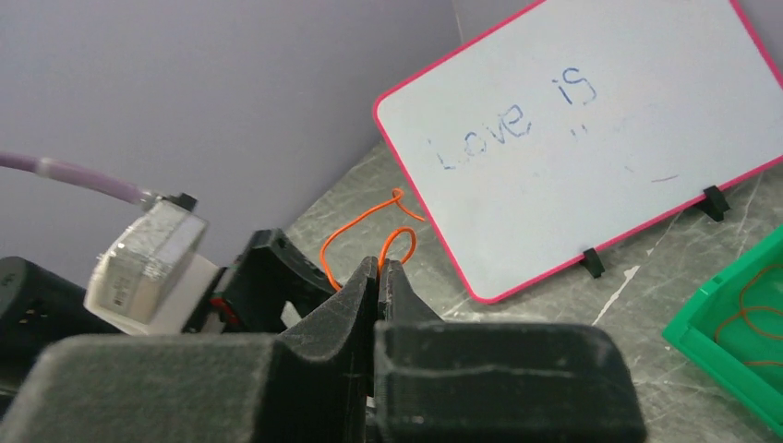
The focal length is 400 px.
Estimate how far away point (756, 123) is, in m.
0.445
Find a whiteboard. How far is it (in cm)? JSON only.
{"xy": [563, 133], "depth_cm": 47.9}
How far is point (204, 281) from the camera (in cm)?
21.5
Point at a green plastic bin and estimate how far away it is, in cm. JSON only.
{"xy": [752, 382], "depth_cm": 34.0}
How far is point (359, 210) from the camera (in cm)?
70.6
